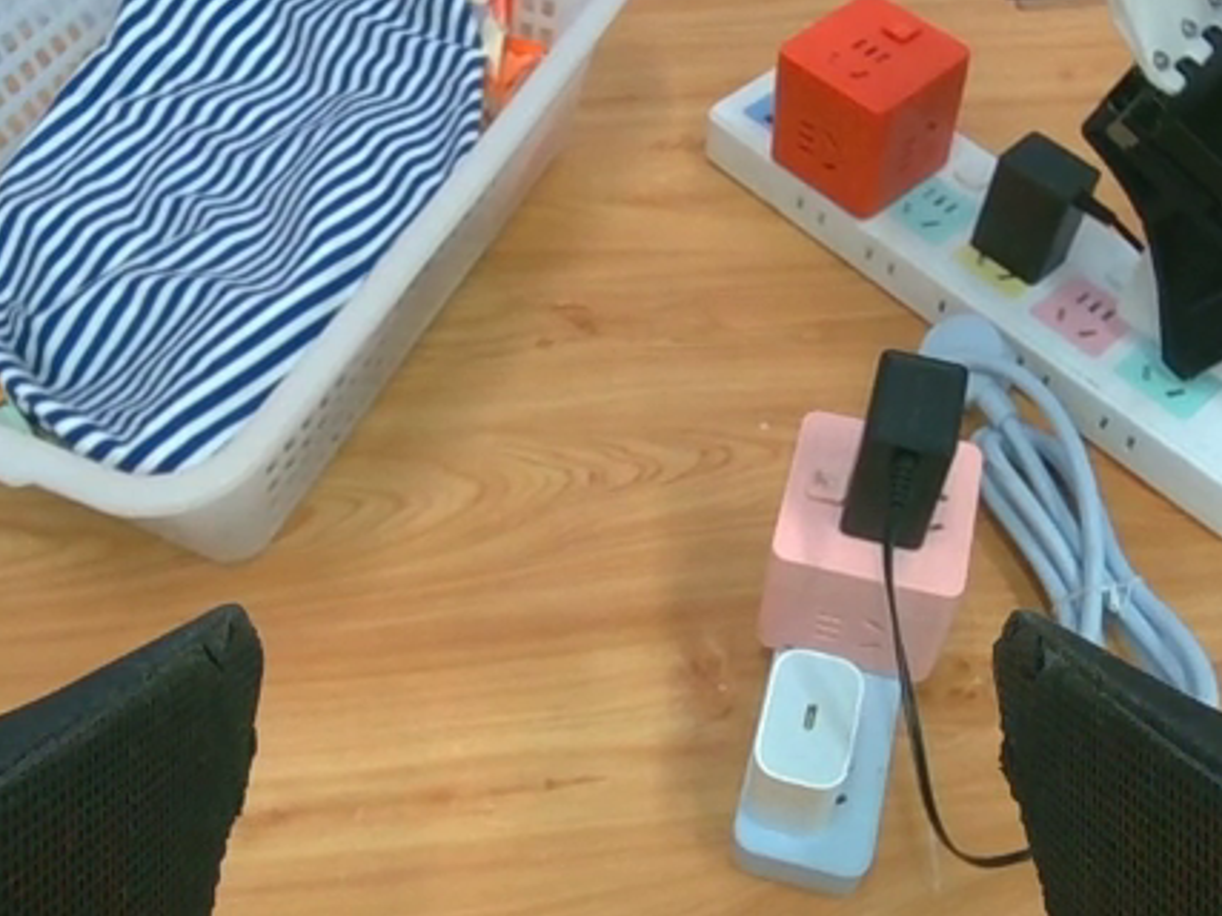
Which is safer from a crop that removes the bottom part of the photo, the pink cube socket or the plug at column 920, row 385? The plug
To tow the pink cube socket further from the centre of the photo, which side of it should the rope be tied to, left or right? Right
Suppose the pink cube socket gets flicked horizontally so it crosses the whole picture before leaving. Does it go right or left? Left
